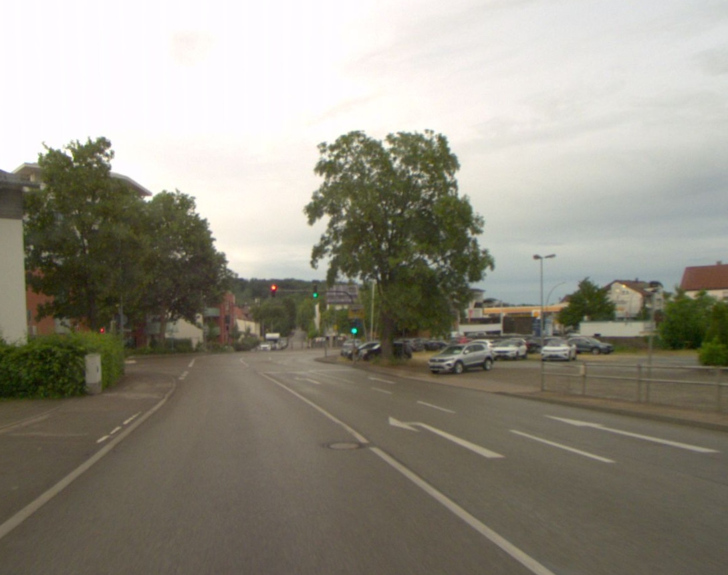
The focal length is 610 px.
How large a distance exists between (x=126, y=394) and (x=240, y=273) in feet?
143

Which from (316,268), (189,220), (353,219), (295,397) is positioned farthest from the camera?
(189,220)

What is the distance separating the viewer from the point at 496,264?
39.6m

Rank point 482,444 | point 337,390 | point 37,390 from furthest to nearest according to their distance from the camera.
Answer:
point 337,390 > point 37,390 > point 482,444

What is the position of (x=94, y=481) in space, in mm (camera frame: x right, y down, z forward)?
(-3438, 2445, 7081)

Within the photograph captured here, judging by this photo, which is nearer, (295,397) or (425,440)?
(425,440)

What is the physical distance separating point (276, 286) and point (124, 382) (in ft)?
64.6

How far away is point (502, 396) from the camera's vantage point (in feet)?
65.9

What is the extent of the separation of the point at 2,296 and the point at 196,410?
1132 cm

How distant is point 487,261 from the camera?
39.2 metres

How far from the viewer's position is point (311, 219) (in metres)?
40.1

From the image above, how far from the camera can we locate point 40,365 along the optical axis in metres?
16.4

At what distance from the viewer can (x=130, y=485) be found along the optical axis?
6852 mm

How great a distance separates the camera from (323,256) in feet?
137

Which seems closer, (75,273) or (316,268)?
(75,273)

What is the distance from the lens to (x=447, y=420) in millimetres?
13545

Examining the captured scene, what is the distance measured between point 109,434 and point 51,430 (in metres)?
1.47

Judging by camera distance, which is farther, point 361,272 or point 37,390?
point 361,272

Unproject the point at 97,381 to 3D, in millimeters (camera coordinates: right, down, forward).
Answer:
(-7975, 2738, 16849)

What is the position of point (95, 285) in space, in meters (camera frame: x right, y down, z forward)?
(-12.48, -0.16, 26.64)

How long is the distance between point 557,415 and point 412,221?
27.1 m

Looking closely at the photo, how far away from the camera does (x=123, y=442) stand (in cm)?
967

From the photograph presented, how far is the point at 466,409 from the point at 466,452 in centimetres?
657
